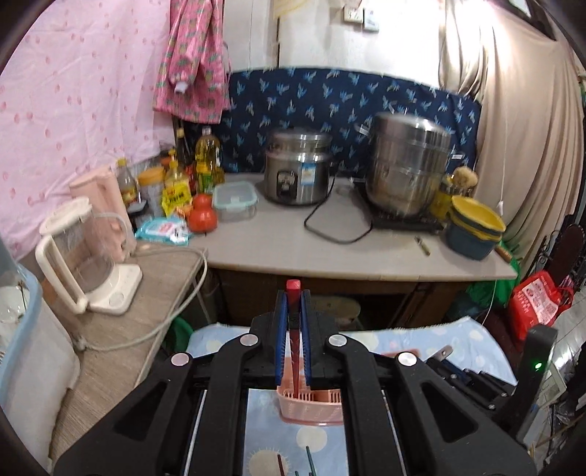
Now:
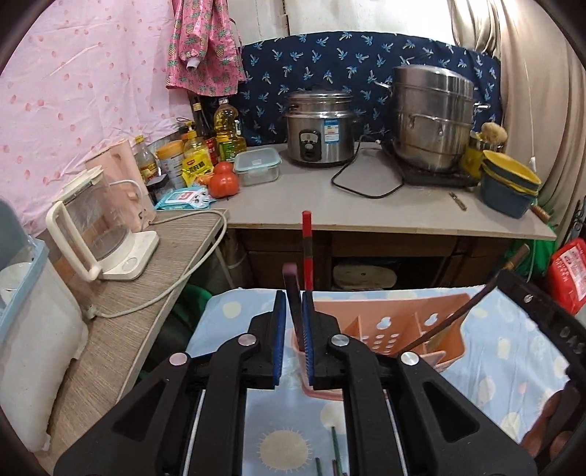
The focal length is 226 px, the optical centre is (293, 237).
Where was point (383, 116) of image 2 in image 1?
[358, 155]
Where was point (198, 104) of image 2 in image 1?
[181, 131]
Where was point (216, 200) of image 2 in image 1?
[195, 235]
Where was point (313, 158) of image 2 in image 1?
[288, 197]
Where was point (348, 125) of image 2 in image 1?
[325, 168]
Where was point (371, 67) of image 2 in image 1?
[353, 106]
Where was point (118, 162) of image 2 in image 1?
[103, 192]
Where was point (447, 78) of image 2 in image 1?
[425, 132]
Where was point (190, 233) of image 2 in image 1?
[172, 271]
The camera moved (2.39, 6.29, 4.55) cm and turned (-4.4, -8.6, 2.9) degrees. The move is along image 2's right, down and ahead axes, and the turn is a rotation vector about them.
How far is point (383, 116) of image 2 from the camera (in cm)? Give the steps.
Match in image 1: (358, 155)
Lens distortion: too large to triangulate
Estimated depth ~ 83.6 cm
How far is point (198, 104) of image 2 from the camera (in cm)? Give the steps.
Match in image 1: (181, 131)
Lens distortion: too large to triangulate
Estimated depth ~ 69.6 cm
